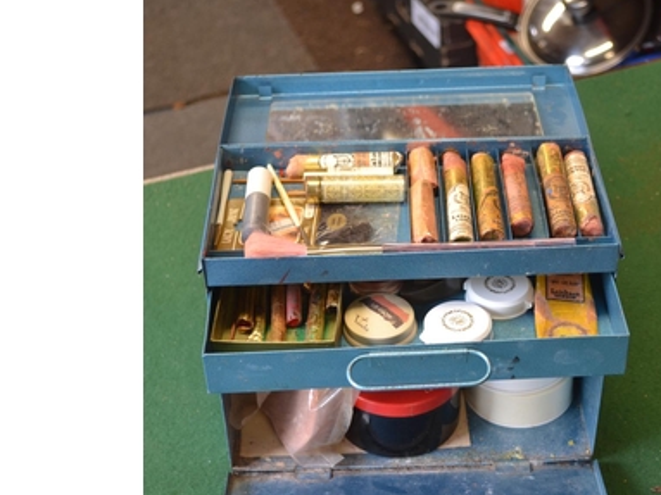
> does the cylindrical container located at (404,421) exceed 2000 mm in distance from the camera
No
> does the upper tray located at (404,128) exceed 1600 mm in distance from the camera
No
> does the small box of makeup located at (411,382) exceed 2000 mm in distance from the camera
No
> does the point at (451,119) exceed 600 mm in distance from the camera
Yes
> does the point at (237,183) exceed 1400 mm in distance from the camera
No
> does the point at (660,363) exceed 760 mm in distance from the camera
Yes
